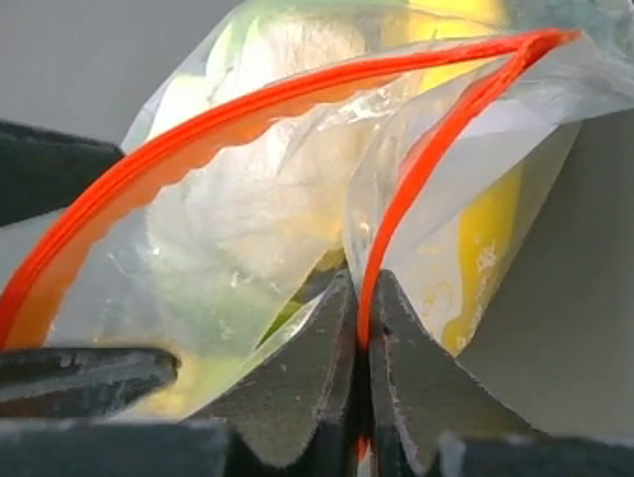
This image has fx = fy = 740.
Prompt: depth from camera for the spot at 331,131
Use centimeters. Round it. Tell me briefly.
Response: The spot at 331,131 lies at roughly 20 centimeters from the camera.

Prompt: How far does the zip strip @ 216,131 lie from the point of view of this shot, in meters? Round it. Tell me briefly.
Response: Along the camera's viewing axis, the zip strip @ 216,131 is 0.17 meters out.

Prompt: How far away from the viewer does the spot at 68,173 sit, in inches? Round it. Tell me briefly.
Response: The camera is separated from the spot at 68,173 by 7 inches.

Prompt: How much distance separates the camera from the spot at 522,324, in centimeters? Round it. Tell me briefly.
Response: The z-distance from the camera to the spot at 522,324 is 27 centimeters.

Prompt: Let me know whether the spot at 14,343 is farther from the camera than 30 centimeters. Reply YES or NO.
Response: NO.

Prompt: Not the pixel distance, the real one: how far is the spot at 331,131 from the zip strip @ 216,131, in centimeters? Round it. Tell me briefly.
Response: A string stretched from the spot at 331,131 to the zip strip @ 216,131 would measure 4 centimeters.

